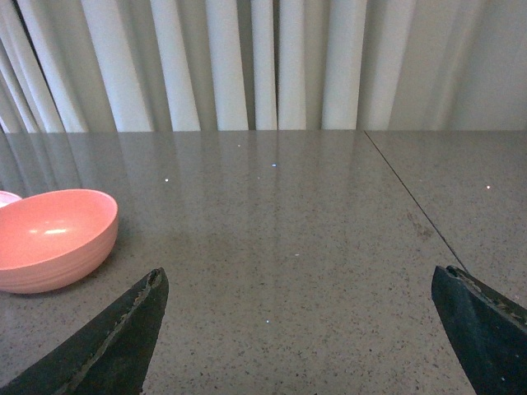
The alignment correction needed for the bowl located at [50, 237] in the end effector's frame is 238 millimetres to the left and 139 millimetres down.
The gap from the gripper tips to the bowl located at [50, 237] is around 344 millimetres.
